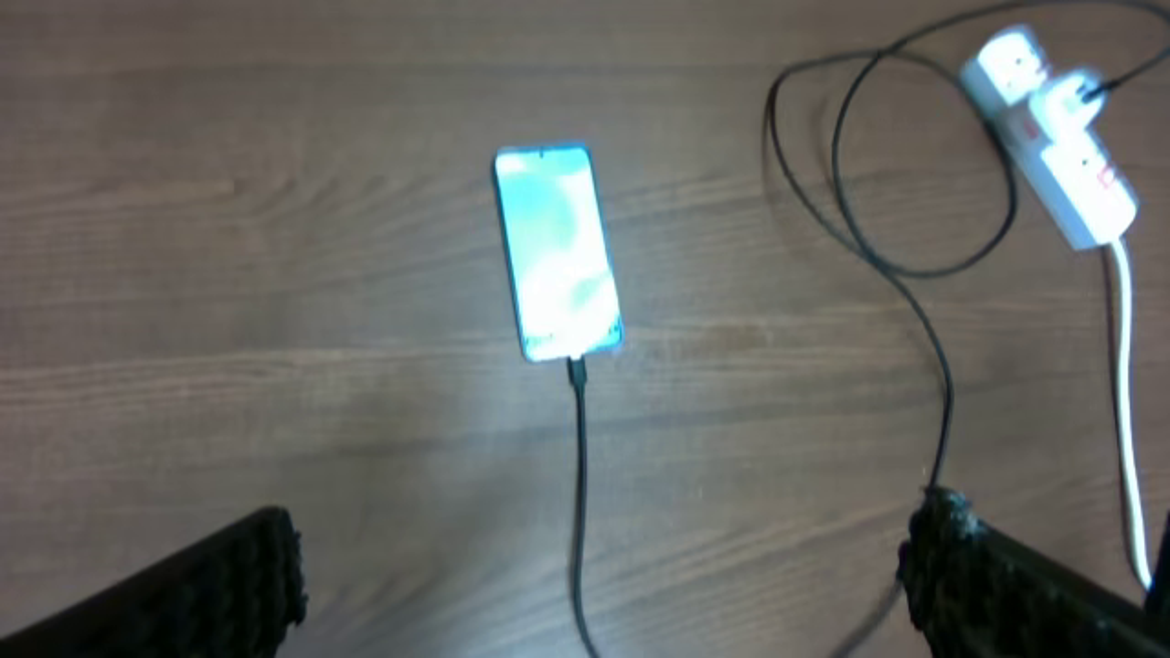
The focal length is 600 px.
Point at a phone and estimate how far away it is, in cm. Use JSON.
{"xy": [551, 212], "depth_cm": 44.8}
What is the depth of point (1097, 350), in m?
0.540
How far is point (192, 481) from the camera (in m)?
0.388
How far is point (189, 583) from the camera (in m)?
0.067
